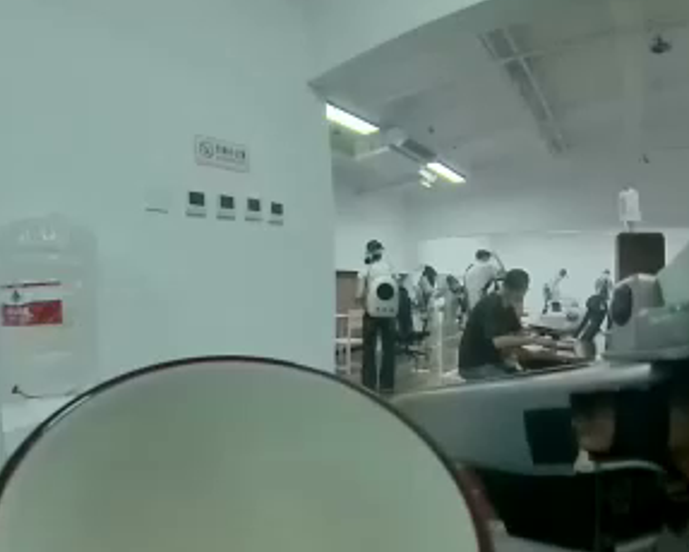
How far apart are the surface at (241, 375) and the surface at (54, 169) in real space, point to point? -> Around 44.8 inches, point to point.
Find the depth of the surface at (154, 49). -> Roughly 44.1 inches.
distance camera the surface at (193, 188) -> Estimated at 48.6 inches.
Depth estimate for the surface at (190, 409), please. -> About 3.1 inches.
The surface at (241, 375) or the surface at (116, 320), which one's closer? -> The surface at (241, 375) is the nearer one.
